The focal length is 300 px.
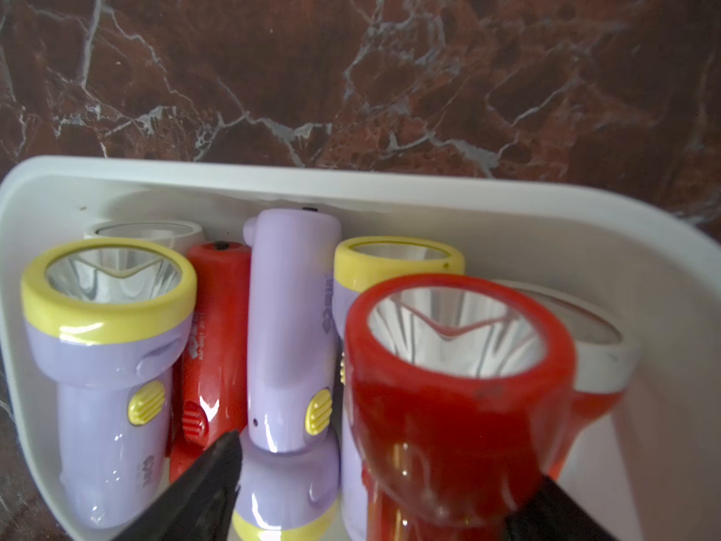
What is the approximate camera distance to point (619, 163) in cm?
10.6

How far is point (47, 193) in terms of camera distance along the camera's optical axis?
116 mm

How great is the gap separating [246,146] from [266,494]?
0.142 meters

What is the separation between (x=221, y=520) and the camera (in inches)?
3.27

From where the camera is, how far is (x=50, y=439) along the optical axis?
14.5cm

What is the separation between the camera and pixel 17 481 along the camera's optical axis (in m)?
0.294

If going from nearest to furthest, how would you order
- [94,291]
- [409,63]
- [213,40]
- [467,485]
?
[467,485] → [94,291] → [409,63] → [213,40]

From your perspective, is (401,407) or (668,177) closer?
(401,407)

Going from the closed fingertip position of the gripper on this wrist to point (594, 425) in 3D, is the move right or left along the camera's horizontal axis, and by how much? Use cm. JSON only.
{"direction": "right", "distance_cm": 8.0}

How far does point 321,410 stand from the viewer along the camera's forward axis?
0.390ft

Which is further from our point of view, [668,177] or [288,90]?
[288,90]

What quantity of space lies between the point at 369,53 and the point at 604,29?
3.21 inches

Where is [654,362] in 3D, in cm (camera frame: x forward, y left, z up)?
(7.9, -7.7, -2.2)

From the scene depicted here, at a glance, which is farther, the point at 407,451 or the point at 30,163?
the point at 30,163

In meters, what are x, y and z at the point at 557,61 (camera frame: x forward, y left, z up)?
(0.107, -0.069, 0.068)

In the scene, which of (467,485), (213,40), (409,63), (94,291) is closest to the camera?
(467,485)

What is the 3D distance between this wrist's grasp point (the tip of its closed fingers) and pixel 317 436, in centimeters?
3.3

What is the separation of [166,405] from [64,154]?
0.174 metres

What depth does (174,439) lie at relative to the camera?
0.144 meters

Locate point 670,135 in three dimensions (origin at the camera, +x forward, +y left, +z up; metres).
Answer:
(0.101, -0.103, 0.042)

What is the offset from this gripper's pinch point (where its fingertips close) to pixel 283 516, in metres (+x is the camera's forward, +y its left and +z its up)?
(0.018, 0.029, -0.034)

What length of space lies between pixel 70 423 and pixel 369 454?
0.393 feet

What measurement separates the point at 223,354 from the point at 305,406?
4.2cm

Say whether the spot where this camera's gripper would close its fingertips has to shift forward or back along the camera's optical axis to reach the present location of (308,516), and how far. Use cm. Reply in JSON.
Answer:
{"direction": "forward", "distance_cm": 2.1}

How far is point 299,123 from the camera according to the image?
14.0 centimetres

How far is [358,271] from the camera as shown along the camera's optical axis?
0.095 meters

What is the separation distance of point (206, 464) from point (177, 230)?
98 mm
